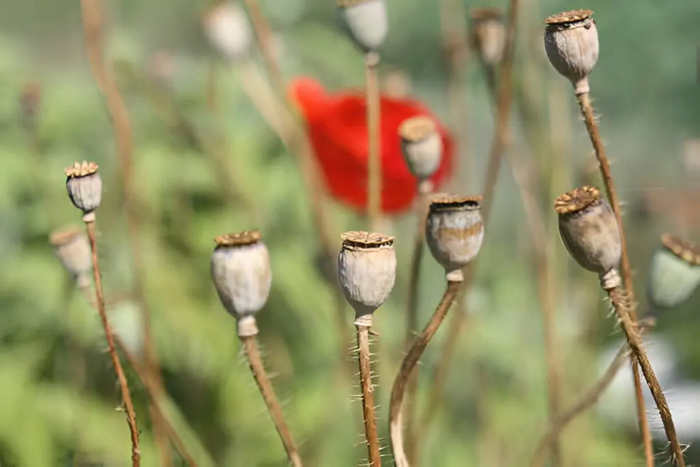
- To pick up the small seed pod located at 242,276, how wide is it across?
- 1 centimetre.
- What distance is the dried stem located at 373,140 from the camera at?
- 28 centimetres.
- How long does the small seed pod located at 242,276 measure from end to end?
- 2 centimetres.
- Which is nearest the camera out of the red poppy flower located at 352,145 and the small seed pod located at 242,276?
- The small seed pod.
